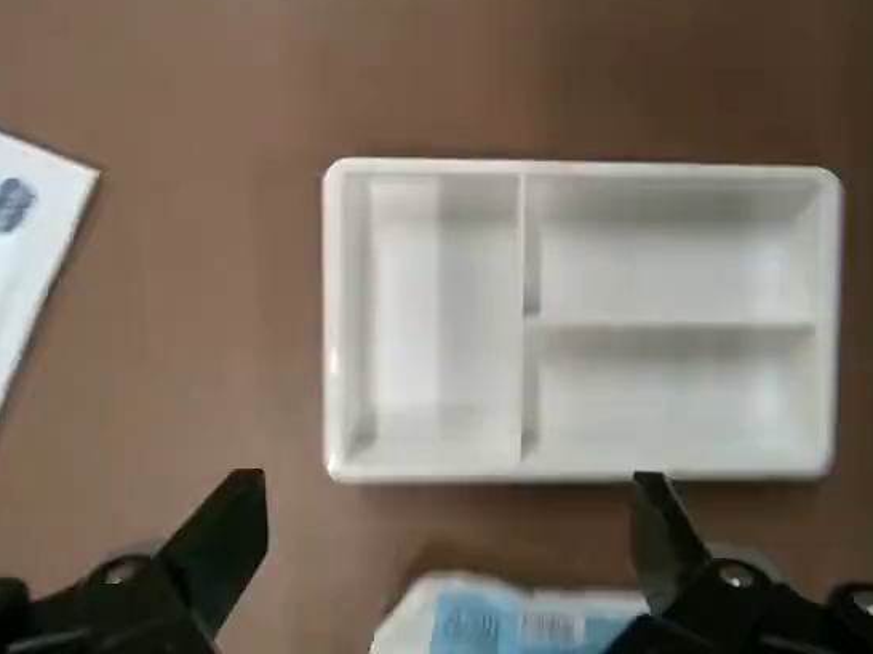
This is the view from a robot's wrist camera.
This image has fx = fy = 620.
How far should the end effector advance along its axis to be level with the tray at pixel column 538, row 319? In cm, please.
15.8cm
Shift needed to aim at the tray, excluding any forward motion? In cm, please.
Right: 3.2cm and up: 1.1cm
